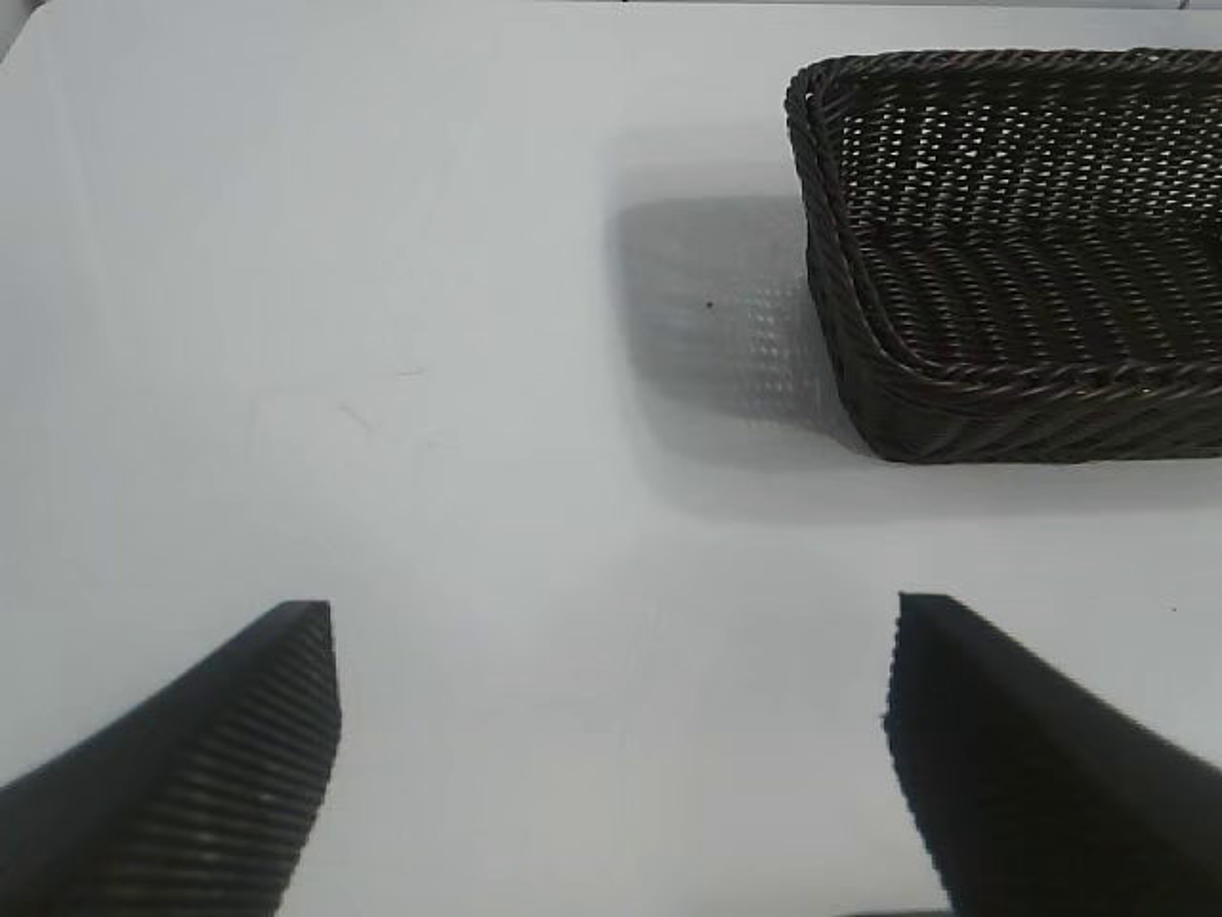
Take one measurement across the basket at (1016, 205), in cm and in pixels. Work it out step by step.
Actual span ≈ 18.3 cm
Edges: (1004, 52), (1004, 459)
Span in pixels = 459 − 52 = 407 px
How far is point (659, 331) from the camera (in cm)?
48.0
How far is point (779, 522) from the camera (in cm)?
41.6
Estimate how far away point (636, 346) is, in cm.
47.3
